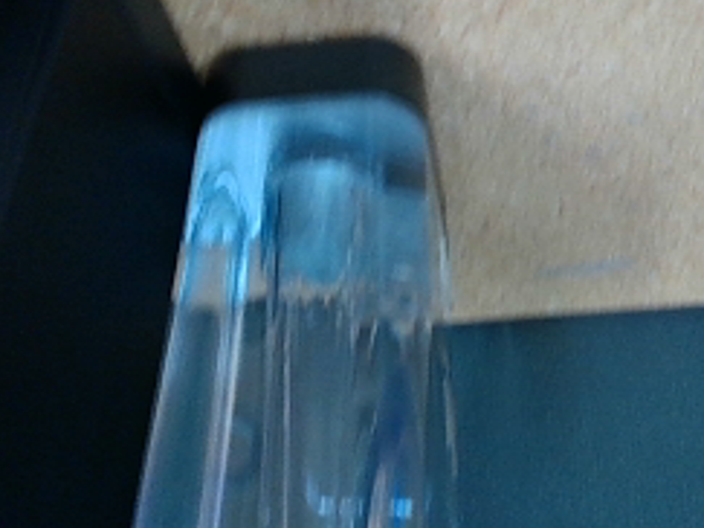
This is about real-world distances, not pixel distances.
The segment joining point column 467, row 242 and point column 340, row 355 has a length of 0.160 m.
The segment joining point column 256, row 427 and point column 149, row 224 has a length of 0.067 m.
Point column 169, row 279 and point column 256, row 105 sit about 0.064 m from each other.
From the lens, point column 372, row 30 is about 0.296 m away.
